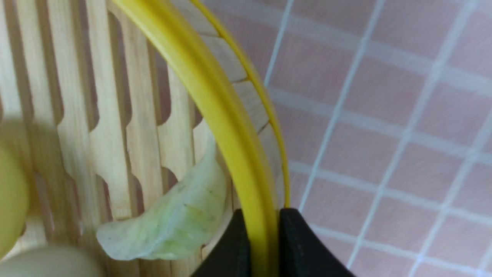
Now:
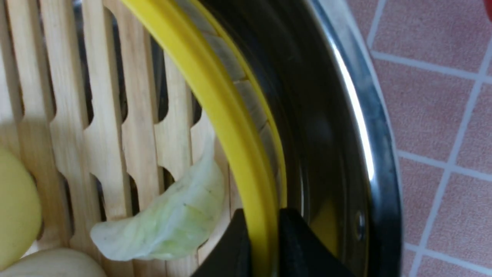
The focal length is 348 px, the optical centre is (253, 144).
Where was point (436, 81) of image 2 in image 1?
out of view
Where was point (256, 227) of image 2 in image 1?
moved
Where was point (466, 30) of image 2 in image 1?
out of view
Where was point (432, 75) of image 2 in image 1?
out of view
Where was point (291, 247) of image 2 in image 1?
on the gripper
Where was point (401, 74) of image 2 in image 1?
out of view
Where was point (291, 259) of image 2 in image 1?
on the gripper
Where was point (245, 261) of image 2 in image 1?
on the gripper
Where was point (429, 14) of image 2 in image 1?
out of view
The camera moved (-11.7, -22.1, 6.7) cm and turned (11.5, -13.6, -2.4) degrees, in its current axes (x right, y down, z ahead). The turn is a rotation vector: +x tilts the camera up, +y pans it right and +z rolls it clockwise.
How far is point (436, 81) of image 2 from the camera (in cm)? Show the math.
In image 1: out of view, so can't triangulate
Depth by eye ≈ 14.6 cm
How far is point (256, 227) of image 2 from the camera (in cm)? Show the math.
In image 1: it moved, so can't triangulate
Depth by eye ≈ 8.5 cm
